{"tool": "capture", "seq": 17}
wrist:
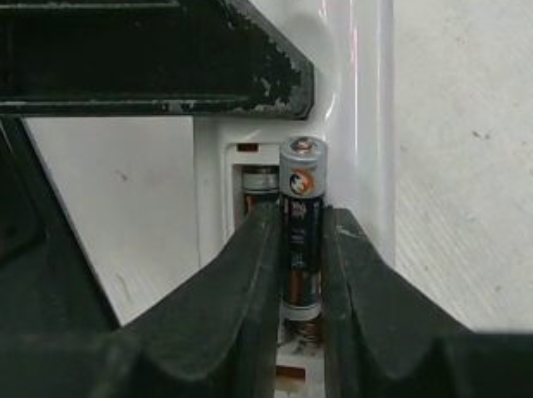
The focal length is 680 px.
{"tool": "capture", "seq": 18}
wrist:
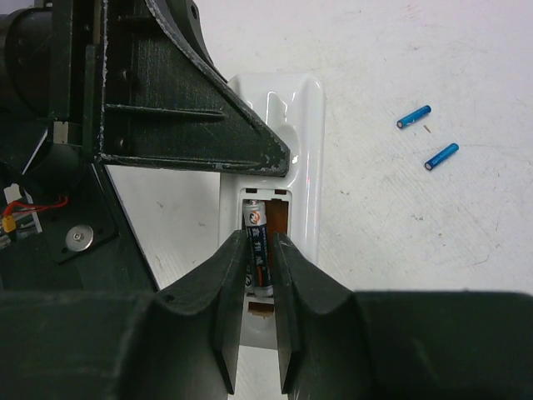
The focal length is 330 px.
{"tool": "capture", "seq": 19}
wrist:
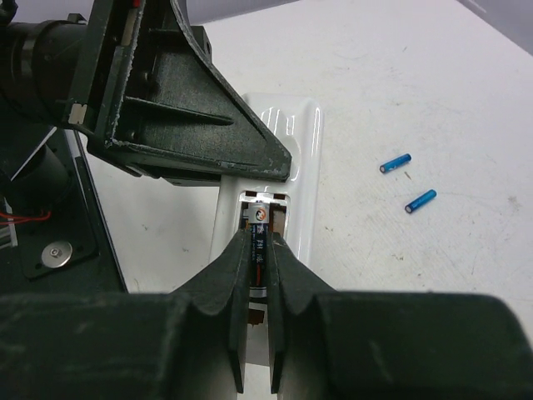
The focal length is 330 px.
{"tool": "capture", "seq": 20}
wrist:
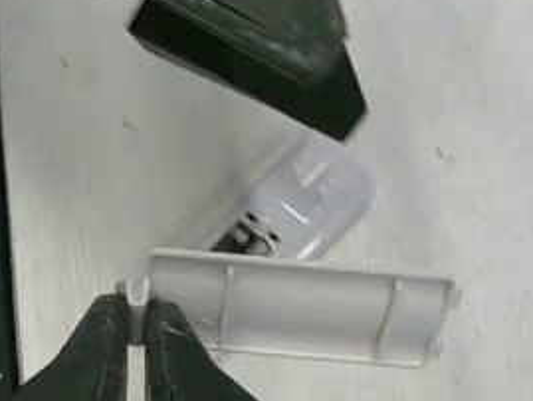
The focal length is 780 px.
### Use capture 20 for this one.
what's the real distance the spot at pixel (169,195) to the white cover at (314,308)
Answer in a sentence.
The straight-line distance between the spot at pixel (169,195) and the white cover at (314,308) is 24.8 centimeters.

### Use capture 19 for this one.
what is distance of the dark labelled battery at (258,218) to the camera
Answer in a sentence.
The z-distance from the camera to the dark labelled battery at (258,218) is 15.0 centimeters.

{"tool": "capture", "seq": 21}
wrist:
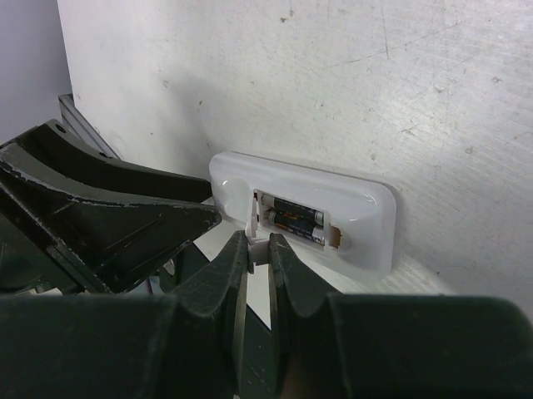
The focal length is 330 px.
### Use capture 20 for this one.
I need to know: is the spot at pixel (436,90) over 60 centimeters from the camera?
no

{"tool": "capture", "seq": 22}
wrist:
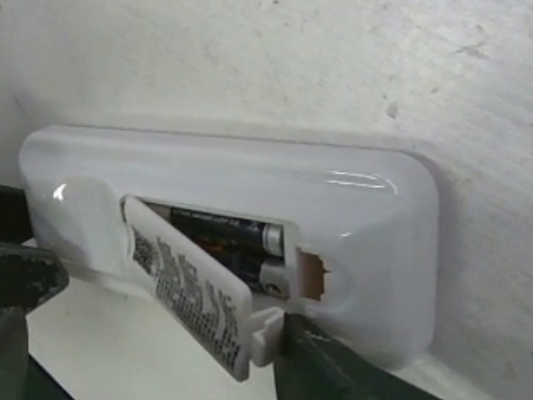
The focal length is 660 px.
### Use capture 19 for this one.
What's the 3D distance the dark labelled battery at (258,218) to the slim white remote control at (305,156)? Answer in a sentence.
A straight line from the dark labelled battery at (258,218) to the slim white remote control at (305,156) would be 3.8 centimeters long.

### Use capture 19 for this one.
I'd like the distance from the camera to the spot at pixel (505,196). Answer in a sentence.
The camera is separated from the spot at pixel (505,196) by 39.5 centimeters.

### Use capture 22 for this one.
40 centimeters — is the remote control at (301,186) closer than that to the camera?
yes

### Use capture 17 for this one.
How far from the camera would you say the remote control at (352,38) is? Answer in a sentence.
Looking through the camera, the remote control at (352,38) is about 14.5 centimeters away.

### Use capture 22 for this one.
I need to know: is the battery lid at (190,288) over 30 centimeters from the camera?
no

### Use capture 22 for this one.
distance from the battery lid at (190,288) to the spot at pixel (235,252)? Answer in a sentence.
The vector from the battery lid at (190,288) to the spot at pixel (235,252) has a length of 1.5 centimeters.

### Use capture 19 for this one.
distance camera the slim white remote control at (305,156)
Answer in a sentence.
The picture puts the slim white remote control at (305,156) at a depth of 15.8 centimeters.

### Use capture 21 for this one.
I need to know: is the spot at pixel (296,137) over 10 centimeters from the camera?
yes

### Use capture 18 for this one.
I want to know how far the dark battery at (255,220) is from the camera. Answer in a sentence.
The picture puts the dark battery at (255,220) at a depth of 14.7 centimeters.

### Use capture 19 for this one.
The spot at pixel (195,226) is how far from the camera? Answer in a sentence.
The picture puts the spot at pixel (195,226) at a depth of 35.9 centimeters.

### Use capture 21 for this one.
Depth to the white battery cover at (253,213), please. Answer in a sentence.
From the lens, the white battery cover at (253,213) is about 17.7 centimeters away.

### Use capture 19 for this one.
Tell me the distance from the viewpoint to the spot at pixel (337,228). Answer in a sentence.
The picture puts the spot at pixel (337,228) at a depth of 36.4 centimeters.

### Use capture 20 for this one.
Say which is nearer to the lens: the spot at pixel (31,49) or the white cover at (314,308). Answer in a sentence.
Between the spot at pixel (31,49) and the white cover at (314,308), the one more in the foreground is the white cover at (314,308).

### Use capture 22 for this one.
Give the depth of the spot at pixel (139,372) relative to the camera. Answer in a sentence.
Relative to the camera, the spot at pixel (139,372) sits at a depth of 22.9 centimeters.

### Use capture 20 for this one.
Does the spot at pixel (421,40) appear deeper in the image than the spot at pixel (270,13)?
yes

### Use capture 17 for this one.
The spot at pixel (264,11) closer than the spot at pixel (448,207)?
yes

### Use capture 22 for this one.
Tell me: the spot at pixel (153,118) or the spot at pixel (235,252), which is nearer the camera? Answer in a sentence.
Of the spot at pixel (153,118) and the spot at pixel (235,252), the camera is closer to the spot at pixel (235,252).

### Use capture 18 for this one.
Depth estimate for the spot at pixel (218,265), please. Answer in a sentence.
The range from the camera to the spot at pixel (218,265) is 10.0 centimeters.

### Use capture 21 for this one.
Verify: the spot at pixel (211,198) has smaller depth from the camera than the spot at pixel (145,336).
no

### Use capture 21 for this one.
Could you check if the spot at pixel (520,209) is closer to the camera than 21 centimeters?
yes

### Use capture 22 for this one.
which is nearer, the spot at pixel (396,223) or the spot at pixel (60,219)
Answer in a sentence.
The nearer to the camera, of the spot at pixel (396,223) and the spot at pixel (60,219), is the spot at pixel (396,223).

